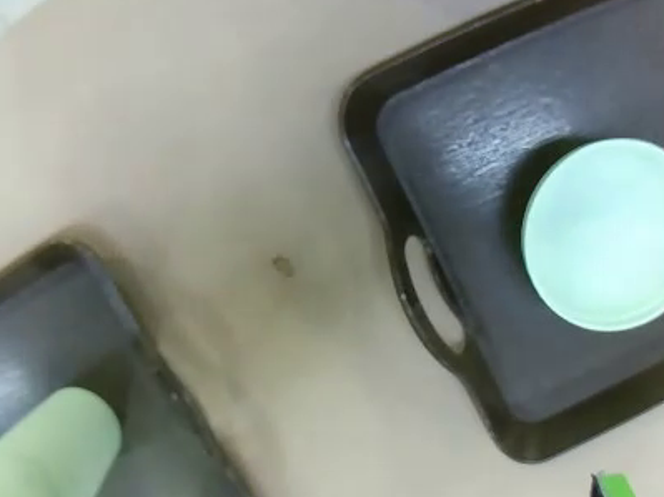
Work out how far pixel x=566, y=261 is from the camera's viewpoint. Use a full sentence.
The picture puts pixel x=566, y=261 at a depth of 36.0 centimetres.
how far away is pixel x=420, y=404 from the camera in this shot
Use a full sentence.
From where the picture was taken, pixel x=420, y=404 is about 42.1 centimetres away.
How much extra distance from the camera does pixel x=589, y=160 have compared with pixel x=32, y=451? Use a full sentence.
Along the viewing axis, pixel x=589, y=160 lies beyond pixel x=32, y=451 by 5.2 centimetres.
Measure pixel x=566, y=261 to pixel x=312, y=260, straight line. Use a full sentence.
Going straight from pixel x=566, y=261 to pixel x=312, y=260 covers 16.3 centimetres.
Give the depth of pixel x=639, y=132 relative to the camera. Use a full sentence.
In camera coordinates, pixel x=639, y=132 has a depth of 37.3 centimetres.
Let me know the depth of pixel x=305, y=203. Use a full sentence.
Pixel x=305, y=203 lies at roughly 38.3 centimetres from the camera.
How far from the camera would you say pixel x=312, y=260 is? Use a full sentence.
Pixel x=312, y=260 has a depth from the camera of 39.2 centimetres.
